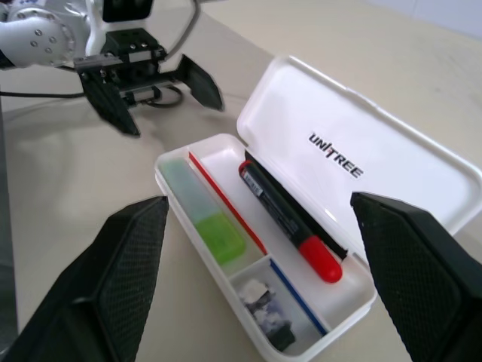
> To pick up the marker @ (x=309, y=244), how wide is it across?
around 1.6 centimetres
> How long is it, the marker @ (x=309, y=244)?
around 12.7 centimetres
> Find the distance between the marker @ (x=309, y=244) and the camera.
around 21.6 centimetres
